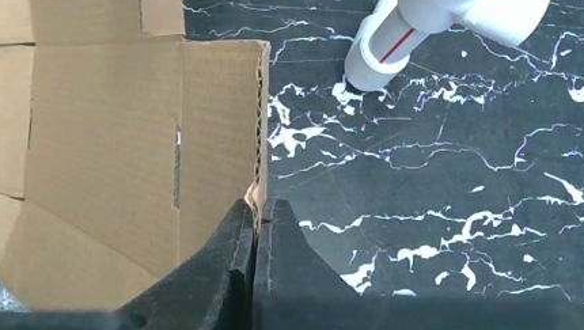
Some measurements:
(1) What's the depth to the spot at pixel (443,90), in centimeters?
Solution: The spot at pixel (443,90) sits about 43.1 cm away.
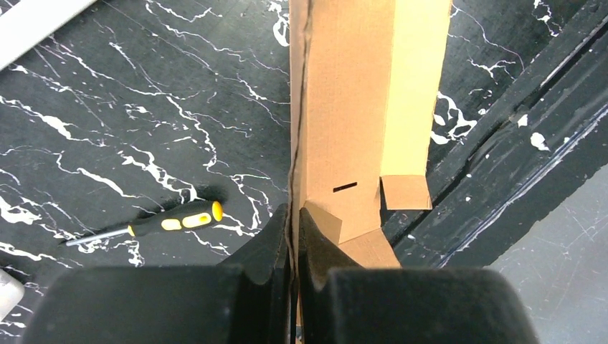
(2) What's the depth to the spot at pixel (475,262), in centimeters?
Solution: The spot at pixel (475,262) sits about 38.8 cm away.
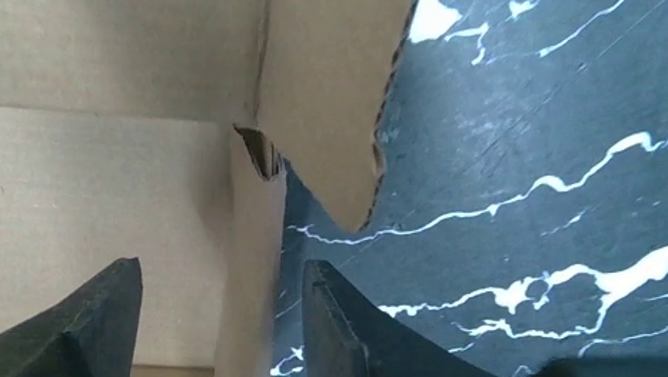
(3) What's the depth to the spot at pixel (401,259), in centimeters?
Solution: The spot at pixel (401,259) sits about 18.9 cm away.
